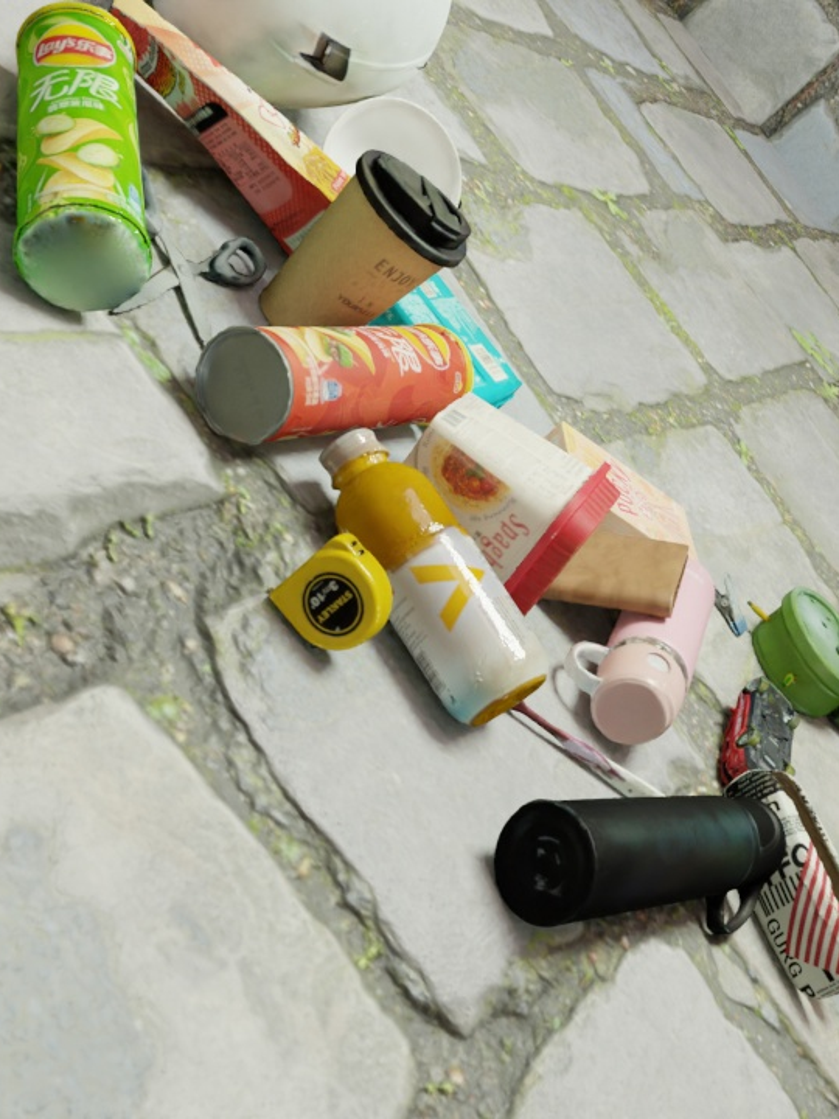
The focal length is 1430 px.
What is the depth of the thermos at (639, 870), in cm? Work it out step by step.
Edge pixels: (492, 864), (785, 857)
Actual size parallel to the image plane ≈ 17.8 cm
Size in pixels = sqrt((785 - 492)^2 + (864 - 857)^2) = 293 px
Depth = focal length * actual size / size in pixels = 1430 * 17.8 / 293 = 86.9 cm
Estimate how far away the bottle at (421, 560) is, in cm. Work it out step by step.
Edge pixels: (339, 438), (513, 708)
Actual size parallel to the image plane ≈ 19.2 cm
Size in pixels = sqrt((513 - 339)^2 + (708 - 438)^2) = 321 px
Depth = focal length * actual size / size in pixels = 1430 * 19.2 / 321 = 85.5 cm
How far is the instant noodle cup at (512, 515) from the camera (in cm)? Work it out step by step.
Edge pixels: (452, 402), (574, 556)
Actual size parallel to the image plane ≈ 12.9 cm
Size in pixels = sqrt((574 - 452)^2 + (556 - 402)^2) = 196 px
Depth = focal length * actual size / size in pixels = 1430 * 12.9 / 196 = 94.1 cm
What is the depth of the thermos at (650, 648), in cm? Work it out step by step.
Edge pixels: (580, 688), (714, 582)
Actual size parallel to the image plane ≈ 12.4 cm
Size in pixels = sqrt((714 - 580)^2 + (688 - 582)^2) = 171 px
Depth = focal length * actual size / size in pixels = 1430 * 12.4 / 171 = 103.7 cm
